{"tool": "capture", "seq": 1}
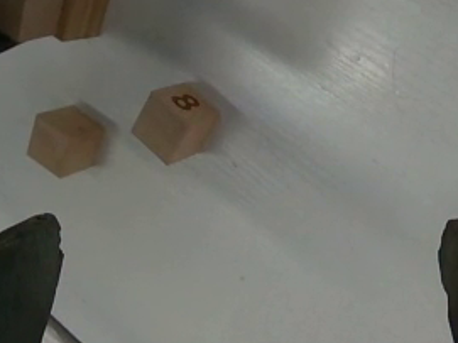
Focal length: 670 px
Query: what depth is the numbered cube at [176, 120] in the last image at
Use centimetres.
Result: The camera is 34.8 centimeters from the numbered cube at [176, 120] in the last image.
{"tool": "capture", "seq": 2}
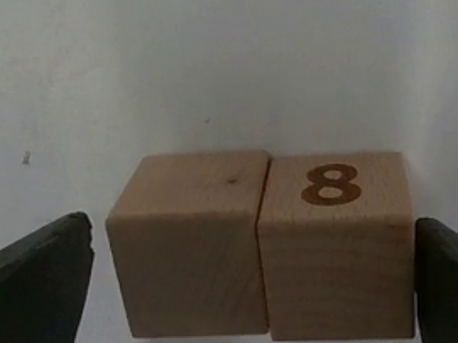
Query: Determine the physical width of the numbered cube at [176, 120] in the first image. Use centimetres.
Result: It measures about 4.8 centimeters.
